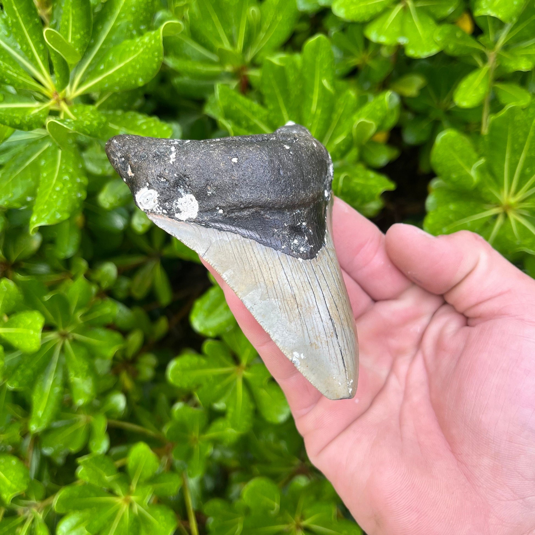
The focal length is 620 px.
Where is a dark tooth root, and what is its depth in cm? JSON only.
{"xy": [234, 183], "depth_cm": 23.2}
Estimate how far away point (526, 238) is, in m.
0.28
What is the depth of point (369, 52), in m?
0.31
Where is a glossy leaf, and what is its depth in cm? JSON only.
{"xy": [317, 85], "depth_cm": 27.4}
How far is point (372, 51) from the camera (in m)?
0.31
